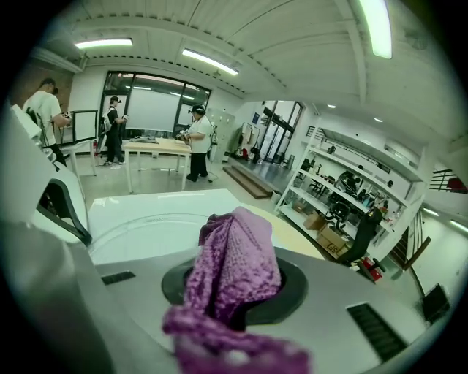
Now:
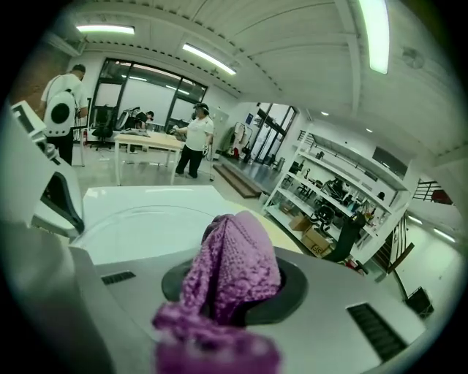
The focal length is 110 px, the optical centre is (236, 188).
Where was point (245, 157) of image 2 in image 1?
[254, 157]
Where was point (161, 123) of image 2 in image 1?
[169, 130]
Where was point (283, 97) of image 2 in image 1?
[288, 93]
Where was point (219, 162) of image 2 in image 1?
[229, 164]
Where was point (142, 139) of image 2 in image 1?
[151, 146]
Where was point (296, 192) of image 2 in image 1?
[309, 189]
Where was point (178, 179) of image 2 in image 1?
[189, 183]
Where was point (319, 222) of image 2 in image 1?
[335, 220]
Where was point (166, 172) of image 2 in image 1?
[177, 177]
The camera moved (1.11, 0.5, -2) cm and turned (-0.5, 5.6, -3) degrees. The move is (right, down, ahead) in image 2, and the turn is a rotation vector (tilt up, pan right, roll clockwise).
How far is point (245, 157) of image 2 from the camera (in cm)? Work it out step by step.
In image 1: (254, 157)
Lens distortion: small
Without the rotation = (254, 157) rotated by (0.5, -5.6, 3) degrees = (245, 157)
Disparity in x = 245 - 245 = 0 px, too small to triangulate
Estimated depth ≈ 503.5 cm
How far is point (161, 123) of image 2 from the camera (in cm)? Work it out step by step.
In image 1: (169, 130)
Lens distortion: too large to triangulate
Estimated depth ≈ 290.2 cm
